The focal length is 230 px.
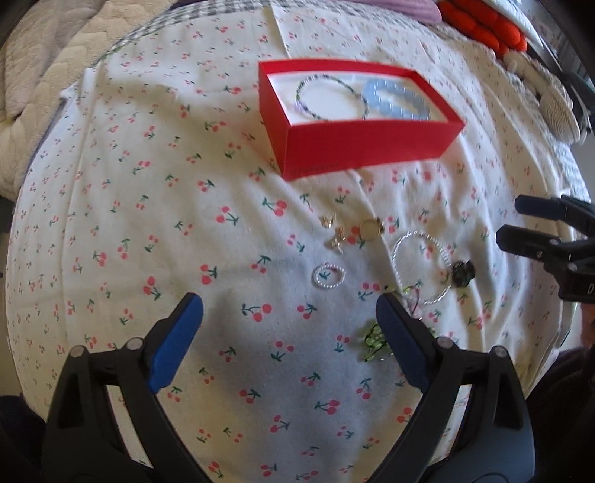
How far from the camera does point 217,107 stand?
188 mm

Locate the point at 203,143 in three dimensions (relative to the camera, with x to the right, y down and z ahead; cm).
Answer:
(-7.1, -7.6, 17.2)

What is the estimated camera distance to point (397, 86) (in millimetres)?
178

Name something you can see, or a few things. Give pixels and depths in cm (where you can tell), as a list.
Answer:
- dark charm (462, 273): 15.0 cm
- small pearl ring (329, 275)
- cherry-print bedspread (148, 223): 15.4 cm
- clear beaded bracelet (422, 271)
- red box (357, 145): 15.3 cm

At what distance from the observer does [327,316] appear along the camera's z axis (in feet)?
0.472

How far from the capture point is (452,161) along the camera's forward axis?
0.635 feet

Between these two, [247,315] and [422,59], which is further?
[422,59]

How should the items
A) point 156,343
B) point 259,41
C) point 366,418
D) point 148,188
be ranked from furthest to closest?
point 259,41 → point 148,188 → point 366,418 → point 156,343

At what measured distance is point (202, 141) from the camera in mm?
172

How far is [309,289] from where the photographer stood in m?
0.150

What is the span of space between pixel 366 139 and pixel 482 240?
152 mm

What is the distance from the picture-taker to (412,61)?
0.823 ft

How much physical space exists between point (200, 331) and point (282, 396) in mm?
68

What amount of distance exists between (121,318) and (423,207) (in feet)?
0.868

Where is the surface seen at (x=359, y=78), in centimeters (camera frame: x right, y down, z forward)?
(7.0, -15.2, 17.8)

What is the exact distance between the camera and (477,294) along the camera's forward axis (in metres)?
0.150

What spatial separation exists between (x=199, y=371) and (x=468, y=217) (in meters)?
0.260

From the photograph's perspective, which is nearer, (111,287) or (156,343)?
(156,343)
